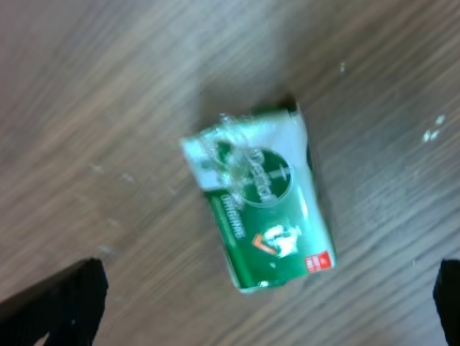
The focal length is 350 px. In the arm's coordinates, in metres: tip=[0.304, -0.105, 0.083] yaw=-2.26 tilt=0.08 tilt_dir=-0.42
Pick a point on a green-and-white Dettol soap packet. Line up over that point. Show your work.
Green-and-white Dettol soap packet: pixel (245, 154)
Spot straight below the gripper: (269, 179)
Gap right in the image ≈ -0.011 m
Gap up in the image ≈ 0.012 m
Image right, in the arm's axes = (cos(yaw), sin(yaw)) = (cos(-2.26), sin(-2.26)) = (-0.636, -0.772)
Image up, in the arm's axes = (-sin(yaw), cos(yaw)) = (0.772, -0.636)
Move = gap right × image right + gap up × image up = -0.011 × (-0.636, -0.772) + 0.012 × (0.772, -0.636) = (0.016, 0.001) m
New position = tip + move = (0.304, -0.105) + (0.016, 0.001) = (0.320, -0.104) m
Length of the move = √(0.016² + 0.001²) = 0.016 m
Lined up before the move (within 0.02 m)? 0.016 < 0.02, so yes
